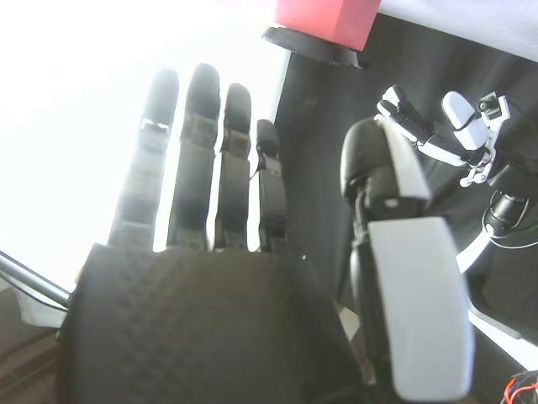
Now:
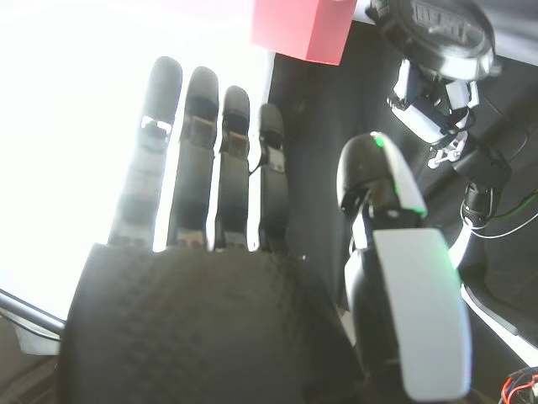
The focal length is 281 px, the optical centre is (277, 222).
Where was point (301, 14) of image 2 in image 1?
out of view
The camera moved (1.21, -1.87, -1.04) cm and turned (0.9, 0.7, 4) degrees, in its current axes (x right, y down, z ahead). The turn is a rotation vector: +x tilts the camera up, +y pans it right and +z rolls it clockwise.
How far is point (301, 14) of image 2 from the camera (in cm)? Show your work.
In image 1: out of view, so can't triangulate
Depth ≈ 38.4 cm
